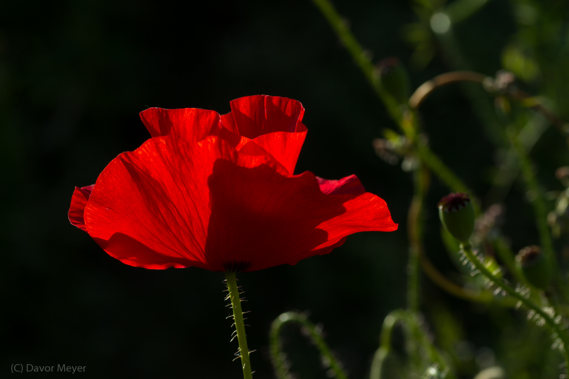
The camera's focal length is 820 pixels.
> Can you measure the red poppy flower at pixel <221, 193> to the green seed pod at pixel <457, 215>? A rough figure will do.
6 centimeters
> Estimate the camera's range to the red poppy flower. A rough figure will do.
18 centimeters
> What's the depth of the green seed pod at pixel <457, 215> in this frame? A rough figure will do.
20 centimeters
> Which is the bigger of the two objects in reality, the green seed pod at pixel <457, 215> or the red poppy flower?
The red poppy flower
